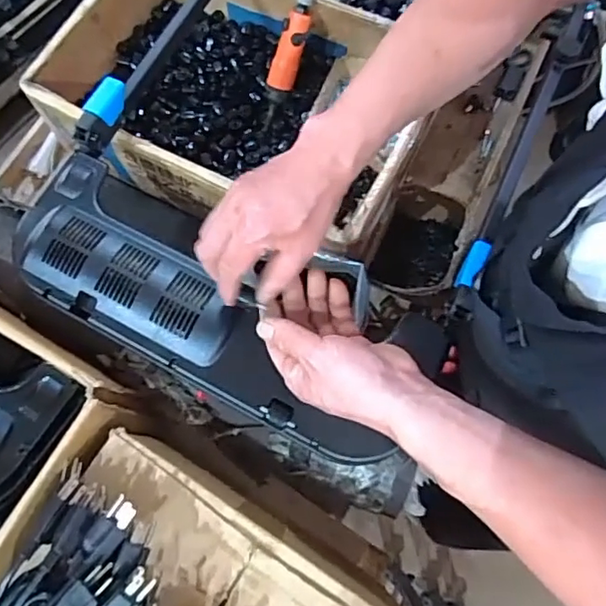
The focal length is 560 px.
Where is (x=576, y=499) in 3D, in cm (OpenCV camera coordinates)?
(18.5, 12.8, 41.8)

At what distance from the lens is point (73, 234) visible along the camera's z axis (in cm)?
59.7

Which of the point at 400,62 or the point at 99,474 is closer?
the point at 400,62

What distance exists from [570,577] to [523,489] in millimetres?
55

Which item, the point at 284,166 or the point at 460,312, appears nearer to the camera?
the point at 284,166

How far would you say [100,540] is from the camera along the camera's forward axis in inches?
18.85

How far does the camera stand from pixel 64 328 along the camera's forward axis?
25.08 inches

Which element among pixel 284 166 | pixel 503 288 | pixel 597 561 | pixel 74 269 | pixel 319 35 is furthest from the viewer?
pixel 319 35

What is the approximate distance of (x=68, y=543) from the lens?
47.4cm

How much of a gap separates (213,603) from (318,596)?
95 millimetres

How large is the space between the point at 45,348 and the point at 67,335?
0.088m

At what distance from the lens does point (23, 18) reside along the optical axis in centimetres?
155.7

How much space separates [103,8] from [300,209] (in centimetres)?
59.1

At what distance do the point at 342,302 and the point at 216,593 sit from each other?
0.284m

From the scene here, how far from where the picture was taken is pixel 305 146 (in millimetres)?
462

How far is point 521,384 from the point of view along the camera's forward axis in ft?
1.678

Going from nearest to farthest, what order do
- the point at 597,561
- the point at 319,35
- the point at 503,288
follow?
the point at 597,561, the point at 503,288, the point at 319,35

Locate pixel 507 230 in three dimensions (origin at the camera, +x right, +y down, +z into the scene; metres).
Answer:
(0.188, -0.072, 0.525)

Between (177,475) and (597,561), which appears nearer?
(597,561)

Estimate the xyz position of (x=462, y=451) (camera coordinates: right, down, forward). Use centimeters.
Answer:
(11.4, 10.3, 43.5)

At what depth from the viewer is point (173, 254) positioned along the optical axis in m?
0.599

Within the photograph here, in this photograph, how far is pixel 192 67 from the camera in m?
0.872

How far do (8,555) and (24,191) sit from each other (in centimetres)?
62.9
